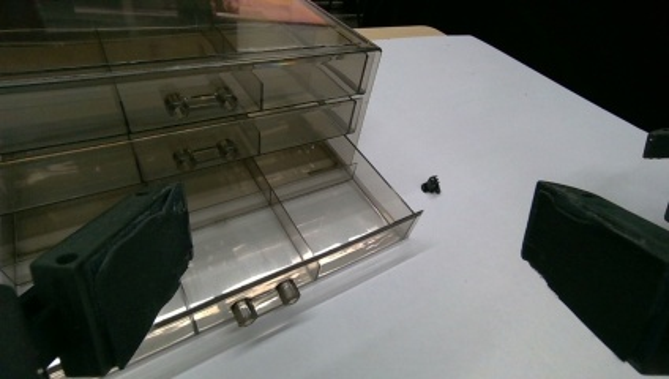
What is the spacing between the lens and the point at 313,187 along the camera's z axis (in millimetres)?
264

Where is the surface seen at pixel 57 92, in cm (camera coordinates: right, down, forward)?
(-11.6, -4.1, 14.2)

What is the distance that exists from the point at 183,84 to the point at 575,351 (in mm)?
269

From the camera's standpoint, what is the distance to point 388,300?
8.15 inches

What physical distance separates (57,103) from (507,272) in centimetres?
27.6

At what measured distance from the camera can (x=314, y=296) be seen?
20.1 centimetres

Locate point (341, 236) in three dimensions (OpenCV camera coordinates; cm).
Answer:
(0.6, 3.2, 23.5)

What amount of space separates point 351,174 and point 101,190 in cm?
17.0

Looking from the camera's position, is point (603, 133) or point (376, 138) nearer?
point (376, 138)

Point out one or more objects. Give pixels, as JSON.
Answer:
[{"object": "clear knob", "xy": [262, 302]}]

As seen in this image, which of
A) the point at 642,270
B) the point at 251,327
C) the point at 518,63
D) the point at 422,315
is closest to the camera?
the point at 642,270

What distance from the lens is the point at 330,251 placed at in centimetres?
19.2

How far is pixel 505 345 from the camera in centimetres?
20.0

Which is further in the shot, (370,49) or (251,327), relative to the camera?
(370,49)

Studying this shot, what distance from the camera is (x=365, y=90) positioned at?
23.6 cm

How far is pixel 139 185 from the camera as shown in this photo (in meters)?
0.195

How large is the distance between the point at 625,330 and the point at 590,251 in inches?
0.61

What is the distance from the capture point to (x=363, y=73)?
22.5 centimetres
